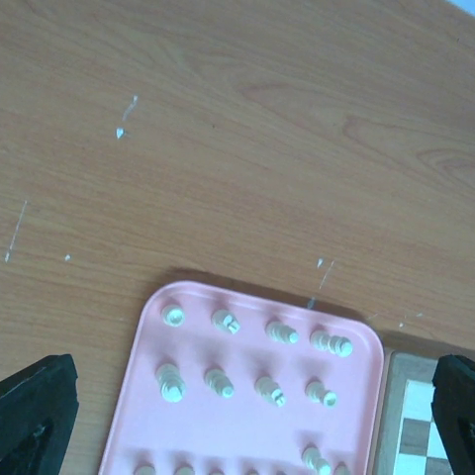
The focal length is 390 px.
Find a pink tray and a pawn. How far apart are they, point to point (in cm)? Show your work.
Pink tray: pixel (237, 434), depth: about 31.5 cm
Pawn: pixel (279, 332), depth: about 30.9 cm
Offset in the image plane: about 9.2 cm
Depth offset = 31.5 - 30.9 = 0.6 cm
Straight-line distance = sqrt(offset in the image plane^2 + depth offset^2) = sqrt(9.2^2 + 0.6^2) = 9.2 cm
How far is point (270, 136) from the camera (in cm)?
35.6
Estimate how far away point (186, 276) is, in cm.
31.8
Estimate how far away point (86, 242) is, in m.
0.30
